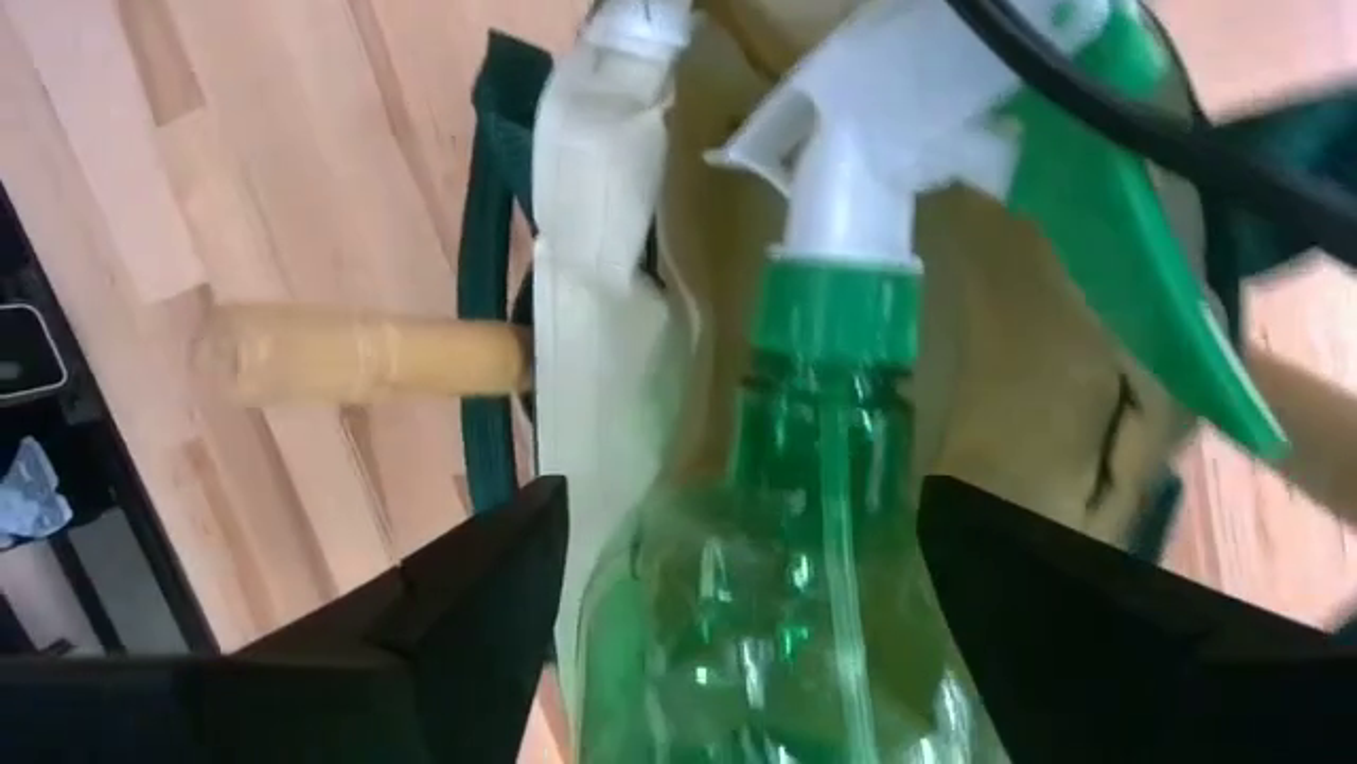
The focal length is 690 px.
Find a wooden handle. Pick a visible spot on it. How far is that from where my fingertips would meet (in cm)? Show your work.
Where the fingertips would meet: at (759, 499), depth ≈ 10.9 cm
Wooden handle: at (289, 351), depth ≈ 10.7 cm
Ahead = object depth − fingertip depth = 10.7 − 10.9 = -0.2 cm
Right of the fingertips ≈ -7.4 cm
Down from the fingertips ≈ -2.3 cm
Distance = √(ahead² + right² + down²) = √((-0.2)² + (-7.4)² + (-2.3)²) = 7.8 cm
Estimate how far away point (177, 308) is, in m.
0.33
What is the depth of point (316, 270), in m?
0.31
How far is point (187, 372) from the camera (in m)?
0.34
